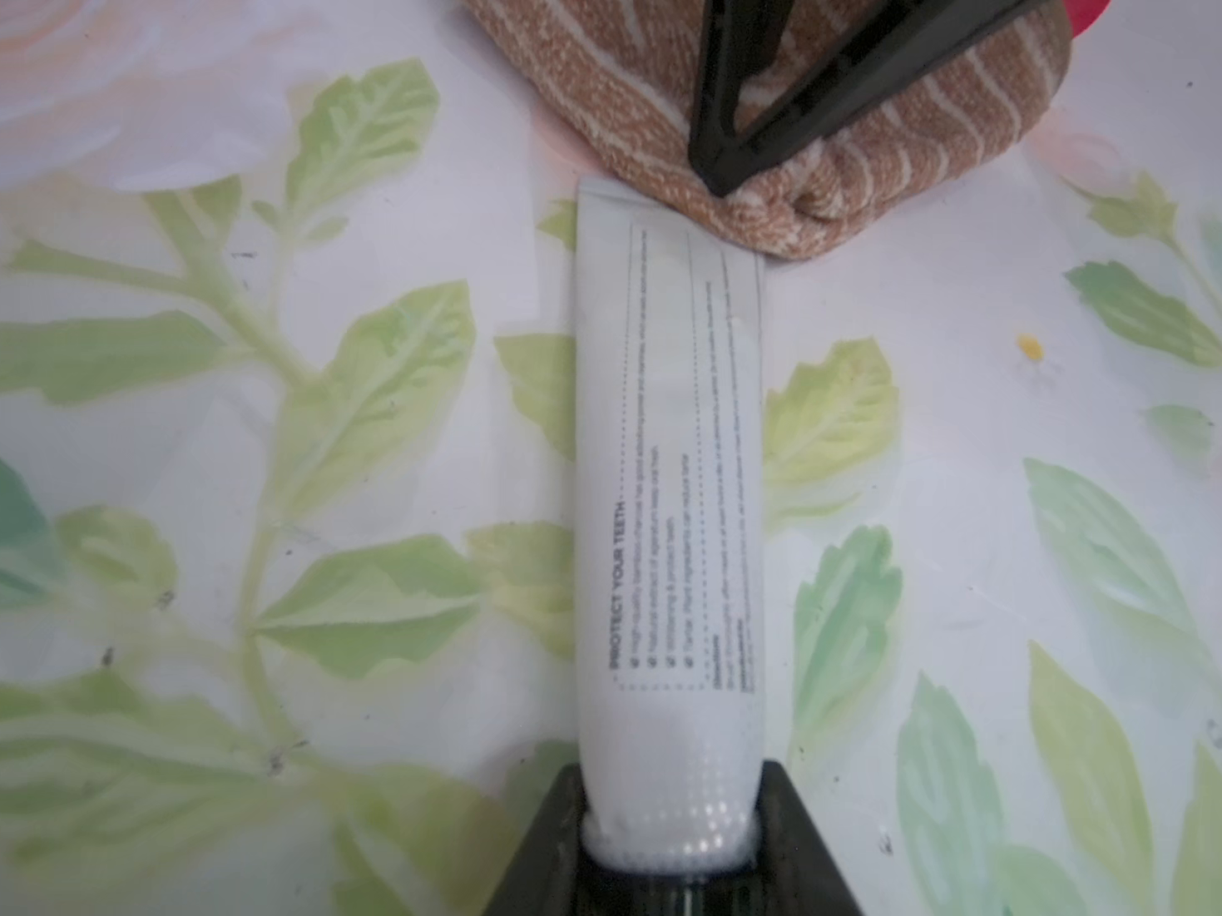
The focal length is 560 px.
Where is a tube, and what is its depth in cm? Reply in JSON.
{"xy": [668, 289], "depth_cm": 13.0}
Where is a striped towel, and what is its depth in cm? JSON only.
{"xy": [606, 56], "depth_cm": 14.4}
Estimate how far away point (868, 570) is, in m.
0.12
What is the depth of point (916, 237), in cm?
15.8
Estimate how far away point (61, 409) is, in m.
0.10
